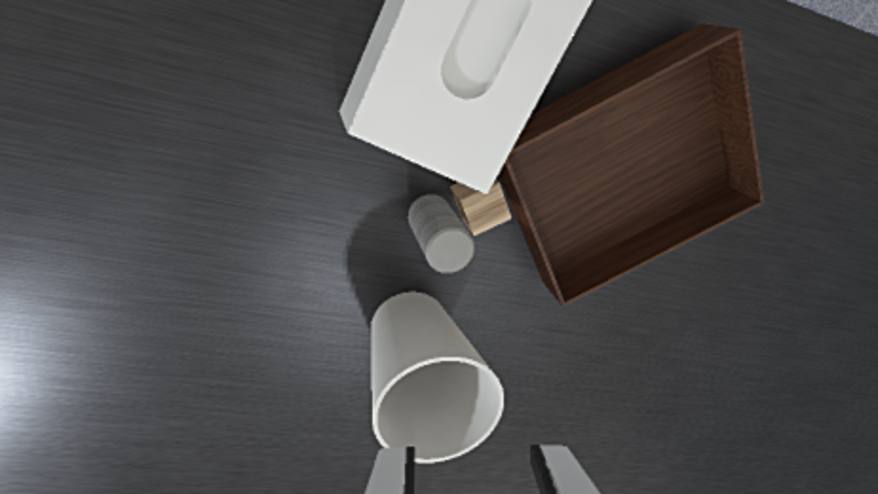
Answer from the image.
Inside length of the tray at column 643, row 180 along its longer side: 0.172 m
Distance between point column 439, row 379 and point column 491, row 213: 0.143 m
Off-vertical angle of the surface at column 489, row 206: 90 degrees
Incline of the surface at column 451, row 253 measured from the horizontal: 0 degrees
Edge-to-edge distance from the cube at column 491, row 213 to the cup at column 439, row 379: 0.066 m
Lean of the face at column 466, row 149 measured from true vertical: 90 degrees
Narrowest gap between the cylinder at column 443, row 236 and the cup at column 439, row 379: 0.043 m
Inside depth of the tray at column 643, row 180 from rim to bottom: 0.038 m
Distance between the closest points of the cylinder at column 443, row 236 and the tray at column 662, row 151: 0.044 m
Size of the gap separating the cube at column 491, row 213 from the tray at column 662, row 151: 0.007 m
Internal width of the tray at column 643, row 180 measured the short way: 0.135 m
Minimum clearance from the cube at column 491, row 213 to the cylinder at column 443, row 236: 0.006 m
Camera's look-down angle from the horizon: 62 degrees
